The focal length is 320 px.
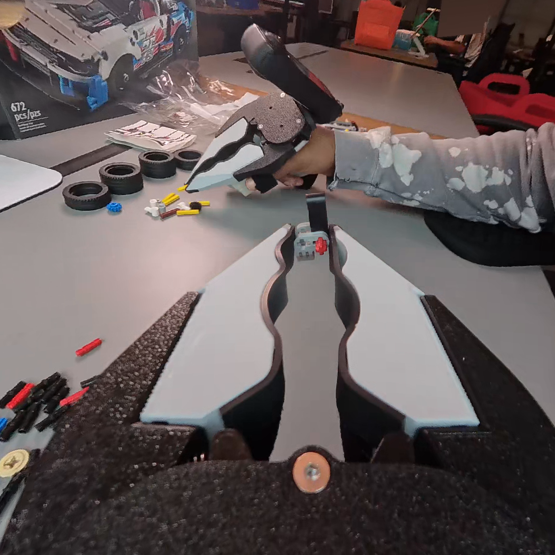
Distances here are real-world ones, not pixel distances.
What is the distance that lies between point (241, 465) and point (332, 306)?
244 millimetres

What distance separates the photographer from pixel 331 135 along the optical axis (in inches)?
14.72

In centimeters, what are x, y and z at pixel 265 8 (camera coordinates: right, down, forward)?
(-10.3, -294.3, 345.4)

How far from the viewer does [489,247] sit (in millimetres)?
350

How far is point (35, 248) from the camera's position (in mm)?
321

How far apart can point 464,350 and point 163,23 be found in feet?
2.393

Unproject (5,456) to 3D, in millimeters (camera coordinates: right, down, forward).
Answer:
(-139, 92, 192)

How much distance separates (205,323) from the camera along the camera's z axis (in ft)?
0.292

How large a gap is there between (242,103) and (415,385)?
0.723 meters

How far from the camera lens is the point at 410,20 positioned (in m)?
4.253

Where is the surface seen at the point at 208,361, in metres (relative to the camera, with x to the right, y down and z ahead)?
(-0.015, 0.019, 0.078)

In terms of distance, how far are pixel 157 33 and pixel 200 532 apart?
0.730 metres

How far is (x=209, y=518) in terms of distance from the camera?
50 mm

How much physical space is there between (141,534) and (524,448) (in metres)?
0.064

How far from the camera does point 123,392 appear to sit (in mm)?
73

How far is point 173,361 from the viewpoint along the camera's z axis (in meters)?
0.079

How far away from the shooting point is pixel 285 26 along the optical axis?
3755 mm
